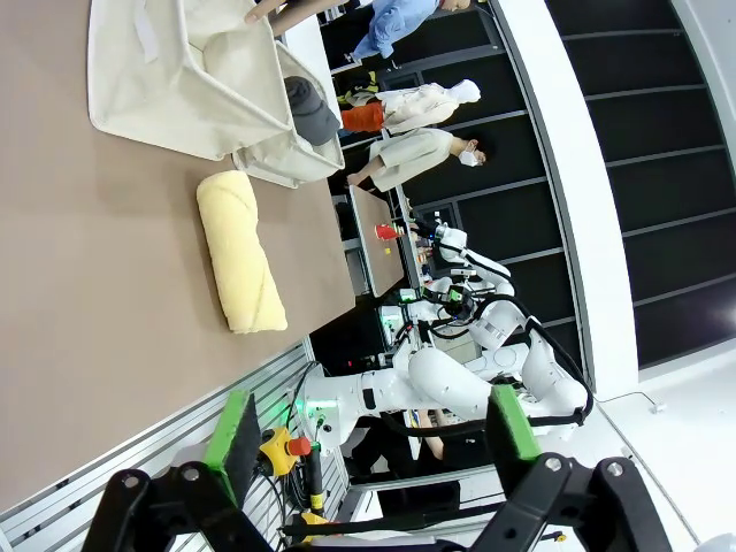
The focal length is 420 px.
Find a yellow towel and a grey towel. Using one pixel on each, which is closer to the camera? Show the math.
Yellow towel: pixel (228, 209), depth: about 50.6 cm
Grey towel: pixel (315, 121), depth: about 74.7 cm
Comparison: 50.6 < 74.7
Answer: yellow towel
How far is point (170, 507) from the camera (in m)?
0.084
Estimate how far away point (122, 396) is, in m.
0.329
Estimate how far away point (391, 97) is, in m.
3.219
